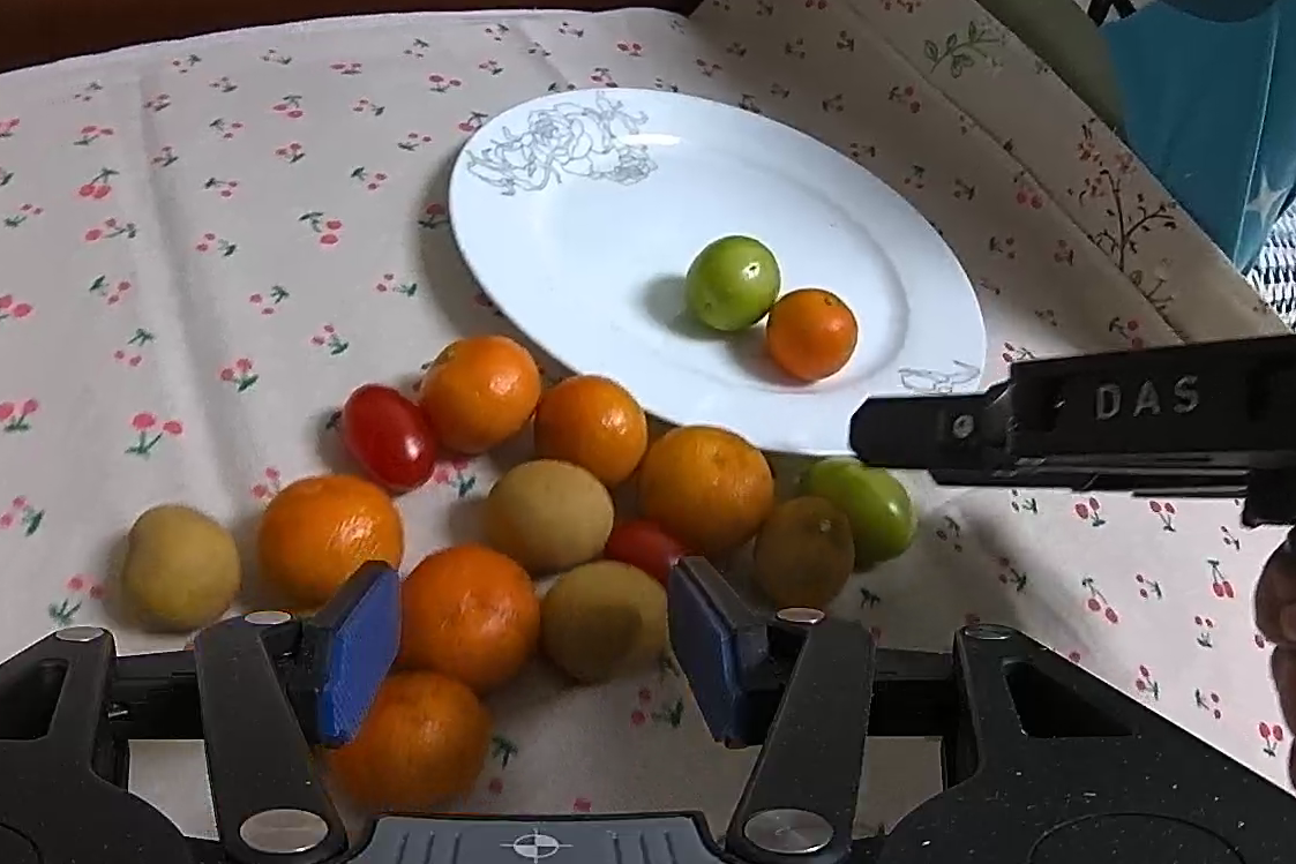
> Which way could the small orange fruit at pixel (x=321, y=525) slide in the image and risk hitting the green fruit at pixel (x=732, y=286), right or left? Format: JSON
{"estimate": "right"}
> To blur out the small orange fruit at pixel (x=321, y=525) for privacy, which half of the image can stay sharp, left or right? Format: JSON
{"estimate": "right"}
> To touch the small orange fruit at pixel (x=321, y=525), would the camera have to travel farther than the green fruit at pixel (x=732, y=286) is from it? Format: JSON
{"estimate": "no"}
